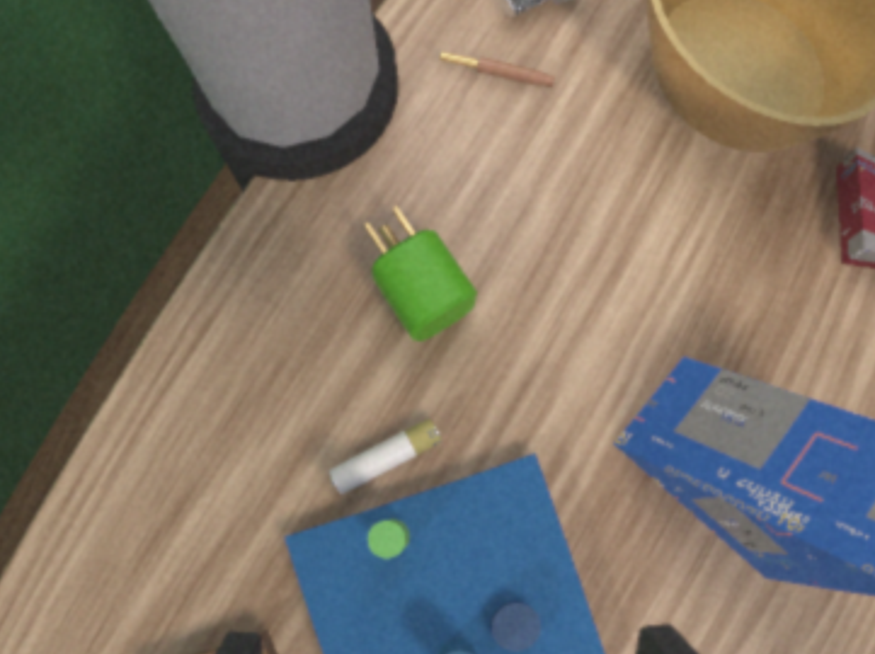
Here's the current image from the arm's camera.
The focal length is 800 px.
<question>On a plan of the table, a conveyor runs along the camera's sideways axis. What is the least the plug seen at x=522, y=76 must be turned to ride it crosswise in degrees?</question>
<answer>73 degrees</answer>
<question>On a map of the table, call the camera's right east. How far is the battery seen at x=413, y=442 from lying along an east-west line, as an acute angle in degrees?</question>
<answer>28 degrees</answer>
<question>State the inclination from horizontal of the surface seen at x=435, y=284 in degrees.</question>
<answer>1 degree</answer>
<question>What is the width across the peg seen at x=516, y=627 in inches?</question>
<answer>0.7 inches</answer>
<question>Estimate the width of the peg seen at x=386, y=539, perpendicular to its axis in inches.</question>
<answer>0.5 inches</answer>
